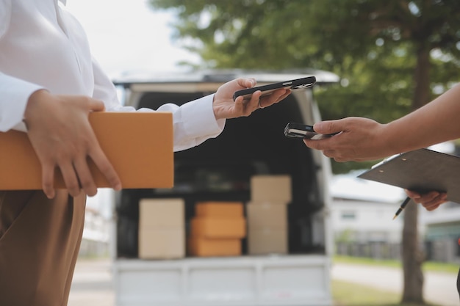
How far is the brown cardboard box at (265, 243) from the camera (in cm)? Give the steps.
Endpoints: (248, 242), (287, 240)
Actual size ≈ 38.2 cm
Size in the image = √((287 - 248)² + (242 - 240)²) = 39 px
Focal length ≈ 590 px
Distance from the camera = focal length × actual size / size in the image = 590 × 38.2 / 39 = 577.9 cm
